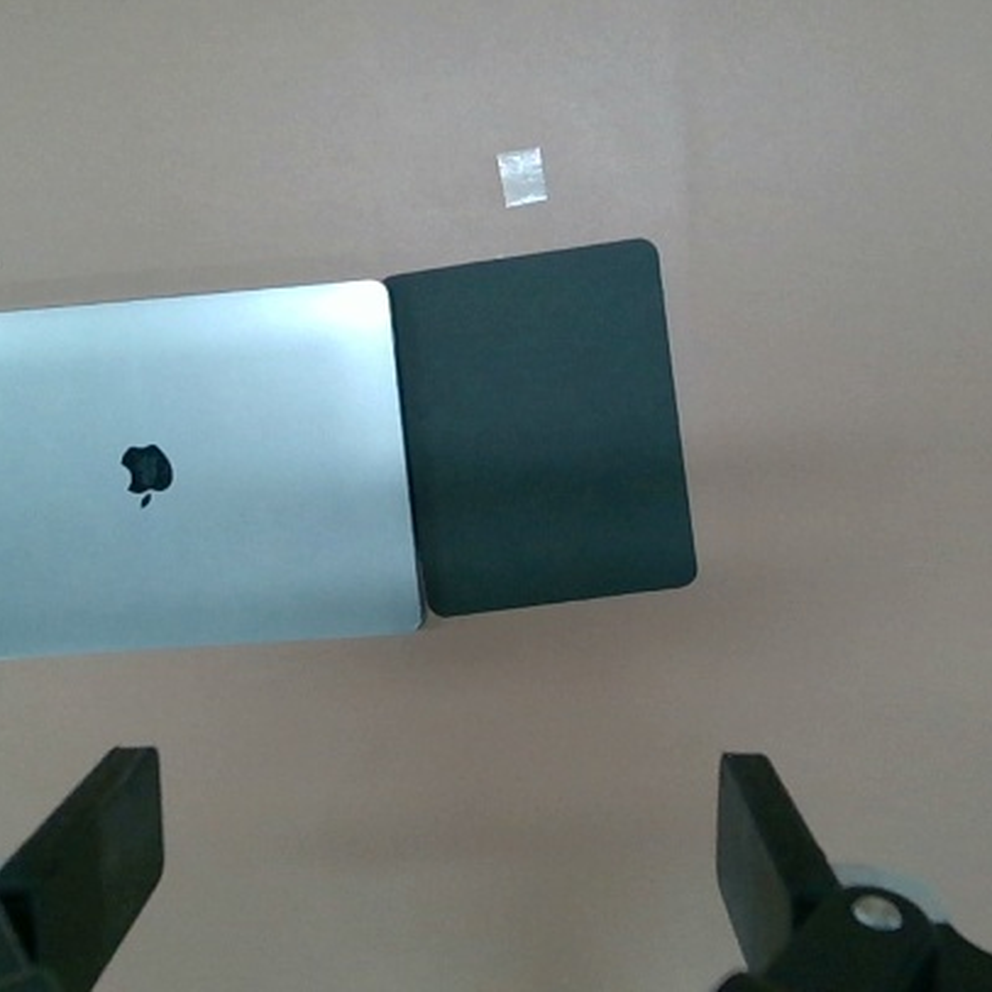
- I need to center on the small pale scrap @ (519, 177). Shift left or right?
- right
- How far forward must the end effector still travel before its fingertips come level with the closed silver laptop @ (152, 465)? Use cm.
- 38.8 cm
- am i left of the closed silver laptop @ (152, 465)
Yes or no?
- no
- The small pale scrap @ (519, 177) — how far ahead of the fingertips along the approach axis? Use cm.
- 38.7 cm
